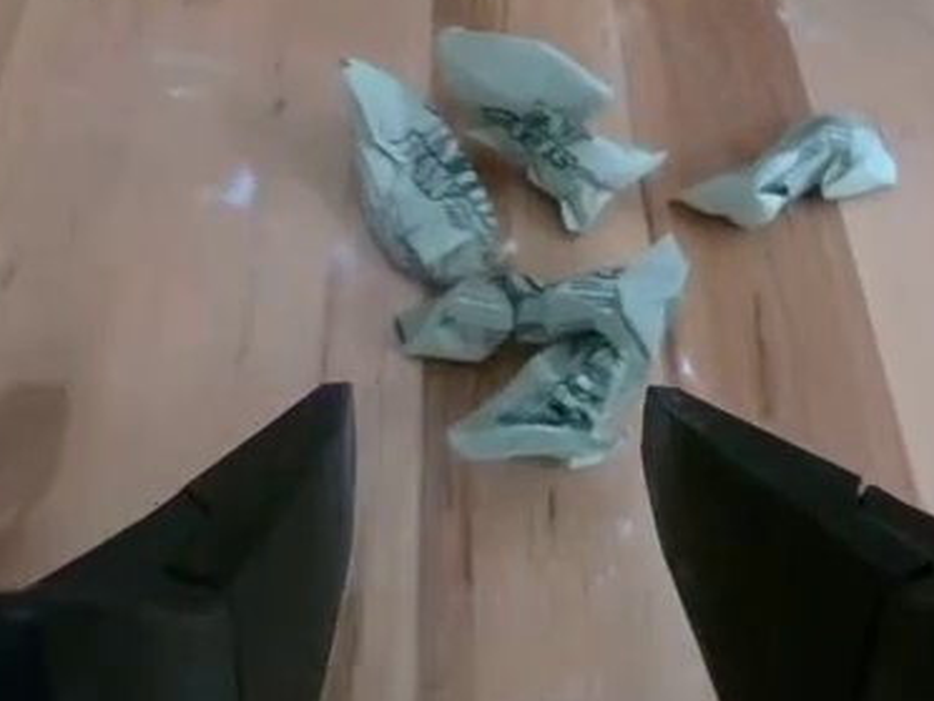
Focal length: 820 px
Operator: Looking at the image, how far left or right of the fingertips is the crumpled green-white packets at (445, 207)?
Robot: About 8 mm to the left.
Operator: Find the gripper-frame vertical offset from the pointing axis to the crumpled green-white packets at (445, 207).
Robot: Go 15 mm up.
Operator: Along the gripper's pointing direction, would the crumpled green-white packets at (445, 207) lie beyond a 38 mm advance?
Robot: yes
